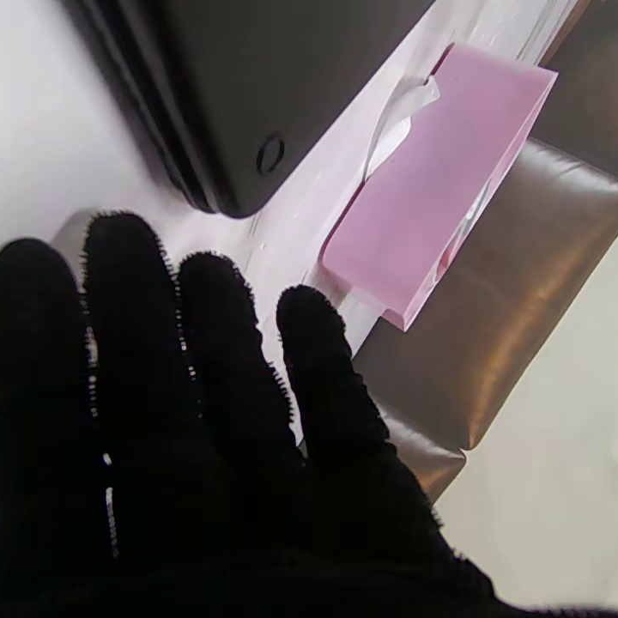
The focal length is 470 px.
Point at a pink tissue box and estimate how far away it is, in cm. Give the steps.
Position in the image: (416, 209)
Opposite edges: (360, 298), (508, 60)
Span in pixels = √((508 − 360)² + (298 − 60)²) = 280 px
Real span ≈ 15.7 cm
Distance from the camera = focal length × real span / span in pixels = 470 × 15.7 / 280 = 26.4 cm
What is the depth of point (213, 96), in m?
0.105
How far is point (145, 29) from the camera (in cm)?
8.8
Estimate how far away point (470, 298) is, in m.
0.589
